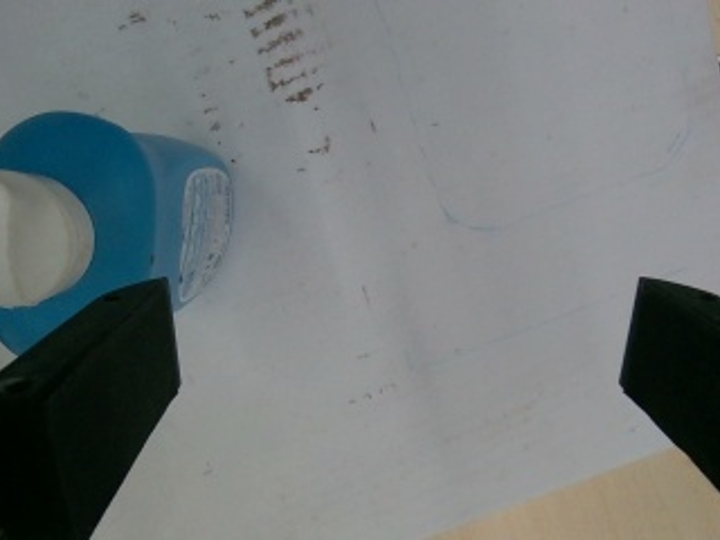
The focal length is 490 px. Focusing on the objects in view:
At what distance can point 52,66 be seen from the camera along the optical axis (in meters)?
0.281

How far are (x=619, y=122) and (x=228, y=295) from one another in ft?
0.909

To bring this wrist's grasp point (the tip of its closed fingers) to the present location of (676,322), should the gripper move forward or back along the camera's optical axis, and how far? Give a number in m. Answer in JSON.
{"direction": "back", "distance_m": 0.028}

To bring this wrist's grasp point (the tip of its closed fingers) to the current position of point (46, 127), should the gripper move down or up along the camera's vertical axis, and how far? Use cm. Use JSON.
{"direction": "up", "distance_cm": 4.8}

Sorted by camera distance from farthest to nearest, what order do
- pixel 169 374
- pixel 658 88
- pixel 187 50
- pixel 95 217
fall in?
pixel 658 88, pixel 187 50, pixel 95 217, pixel 169 374

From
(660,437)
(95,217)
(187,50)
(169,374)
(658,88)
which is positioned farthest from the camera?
(660,437)

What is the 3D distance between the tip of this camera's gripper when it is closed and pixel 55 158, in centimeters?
10.5

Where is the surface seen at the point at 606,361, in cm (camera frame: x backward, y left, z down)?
(-34.1, -17.2, 6.4)

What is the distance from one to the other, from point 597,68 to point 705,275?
0.161 metres

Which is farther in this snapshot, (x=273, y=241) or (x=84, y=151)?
(x=273, y=241)

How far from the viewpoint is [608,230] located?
0.328 metres

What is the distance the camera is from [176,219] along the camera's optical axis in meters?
0.177

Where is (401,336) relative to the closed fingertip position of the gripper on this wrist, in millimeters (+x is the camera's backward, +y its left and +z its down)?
(-213, -20, 38)

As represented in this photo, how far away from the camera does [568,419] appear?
0.345m

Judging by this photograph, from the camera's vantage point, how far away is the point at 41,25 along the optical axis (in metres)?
0.278

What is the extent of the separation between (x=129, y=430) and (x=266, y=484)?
0.281 metres

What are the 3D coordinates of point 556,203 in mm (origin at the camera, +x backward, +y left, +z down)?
(-322, -129, -44)

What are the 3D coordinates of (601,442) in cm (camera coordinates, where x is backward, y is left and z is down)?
(-35.0, -17.3, 12.3)

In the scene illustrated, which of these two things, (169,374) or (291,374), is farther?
(291,374)

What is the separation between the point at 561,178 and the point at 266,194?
0.191 metres

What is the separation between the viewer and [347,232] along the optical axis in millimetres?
312

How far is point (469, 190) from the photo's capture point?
0.315 meters

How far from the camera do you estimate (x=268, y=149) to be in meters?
0.300

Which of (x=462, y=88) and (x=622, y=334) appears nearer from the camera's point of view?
(x=462, y=88)

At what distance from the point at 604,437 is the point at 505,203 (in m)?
0.184

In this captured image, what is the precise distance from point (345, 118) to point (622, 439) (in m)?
0.297

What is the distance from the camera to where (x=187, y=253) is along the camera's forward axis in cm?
20.6
